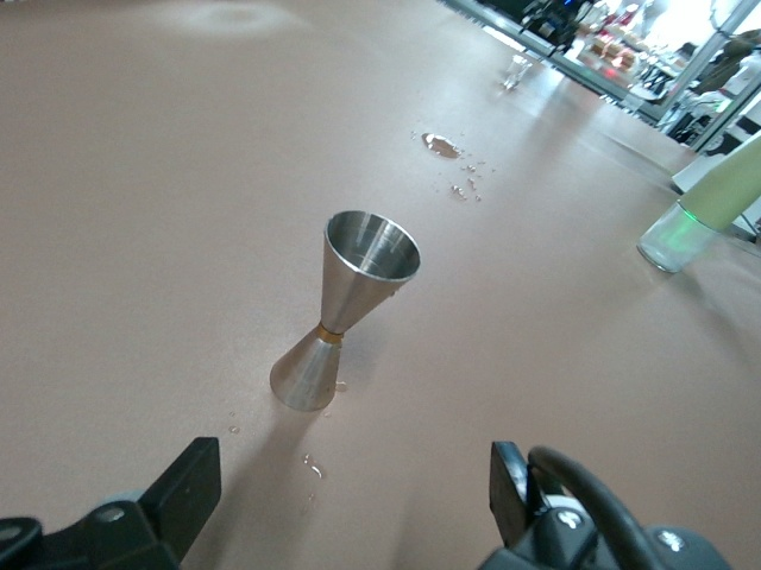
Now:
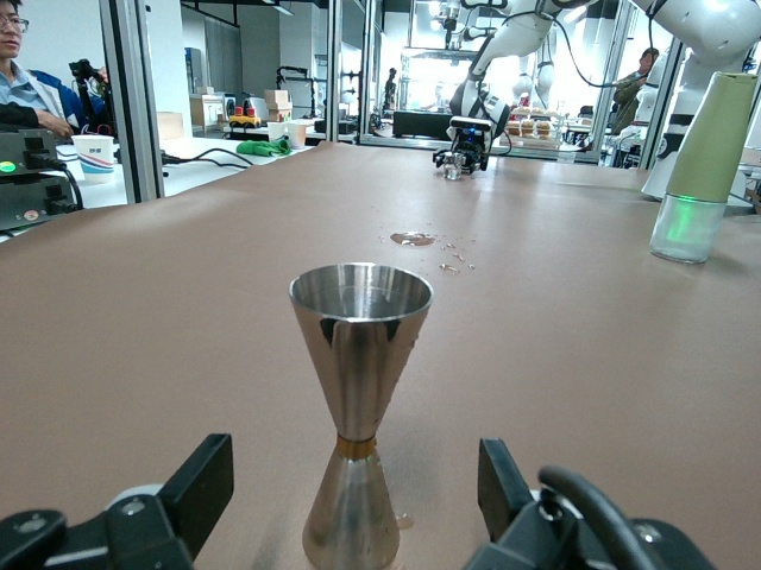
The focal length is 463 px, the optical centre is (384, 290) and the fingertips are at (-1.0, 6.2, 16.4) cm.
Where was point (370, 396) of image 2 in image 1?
[351, 313]
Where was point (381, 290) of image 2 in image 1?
[389, 242]
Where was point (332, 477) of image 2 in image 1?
[305, 346]
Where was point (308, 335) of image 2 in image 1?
[326, 259]
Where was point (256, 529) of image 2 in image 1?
[239, 354]
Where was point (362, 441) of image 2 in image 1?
[334, 333]
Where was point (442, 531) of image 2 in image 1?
[363, 402]
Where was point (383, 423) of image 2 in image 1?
[352, 326]
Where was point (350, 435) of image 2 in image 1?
[327, 325]
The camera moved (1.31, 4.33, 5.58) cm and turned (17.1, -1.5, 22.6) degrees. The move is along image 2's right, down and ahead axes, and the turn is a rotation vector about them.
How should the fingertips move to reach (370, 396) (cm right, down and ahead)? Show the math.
Match in image 1: (351, 313)
Lens distortion: small
Without the rotation = (351, 313) rotated by (-17.1, 1.5, -22.6) degrees = (402, 464)
Disparity in y = 464 - 396 = 68 px
Pixels from centre = 464 - 290 = 174 px
Depth = (focal length * move down - pixels from centre * move ahead) / disparity = (463 * 4.33 - 174 * 5.58) / 68 = (2004.79 - 970.92) / 68 = 1033.87 / 68 = 15.2 cm
Right of the camera = (x - centre x) * depth / focal length = (370 - 384) * 15.2 / 463 = -0.5 cm
Down from the camera = (y - centre y) * depth / focal length = (396 - 290) * 15.2 / 463 = 3.5 cm
Offset = (right, down, depth) - fingertips = (-0.5, 3.5, 15.2) - (-1.0, 6.2, 16.4) = (0.5, -2.7, -1.2) cm
Would closing now pinch that exact spot? no
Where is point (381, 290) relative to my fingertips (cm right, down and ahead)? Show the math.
Match in image 1: (389, 242)
Lens distortion: small
Without the rotation = (389, 242) rotated by (-17.1, 1.5, -22.6) degrees = (409, 377)
Disparity in y = 377 - 290 = 87 px
Pixels from centre = 377 - 290 = 87 px
Depth = (focal length * move down - pixels from centre * move ahead) / disparity = (463 * 4.33 - 87 * 5.58) / 87 = (2004.79 - 485.46) / 87 = 1519.33 / 87 = 17.5 cm
Right of the camera = (x - centre x) * depth / focal length = (381 - 384) * 17.5 / 463 = -0.1 cm
Down from the camera = (y - centre y) * depth / focal length = (290 - 290) * 17.5 / 463 = 0.0 cm
Offset = (right, down, depth) - fingertips = (-0.1, 0.0, 17.5) - (-1.0, 6.2, 16.4) = (0.9, -6.2, 1.1) cm
Would closing now pinch that exact spot? no
